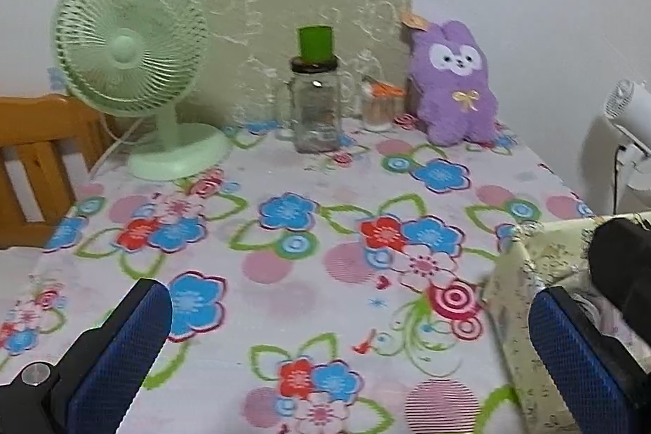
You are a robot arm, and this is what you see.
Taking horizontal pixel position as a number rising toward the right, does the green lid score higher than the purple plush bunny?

No

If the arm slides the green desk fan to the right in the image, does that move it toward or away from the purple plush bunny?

Toward

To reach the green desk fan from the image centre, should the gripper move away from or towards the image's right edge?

Away from

